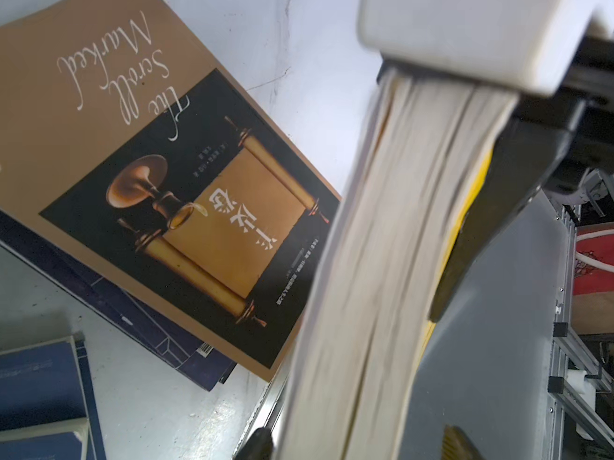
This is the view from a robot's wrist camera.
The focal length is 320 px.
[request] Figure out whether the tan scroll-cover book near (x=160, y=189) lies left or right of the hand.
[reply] left
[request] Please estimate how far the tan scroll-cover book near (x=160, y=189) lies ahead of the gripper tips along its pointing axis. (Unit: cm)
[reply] 11.7
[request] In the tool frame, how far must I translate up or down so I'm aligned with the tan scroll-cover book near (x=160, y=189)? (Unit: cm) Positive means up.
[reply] 4.1
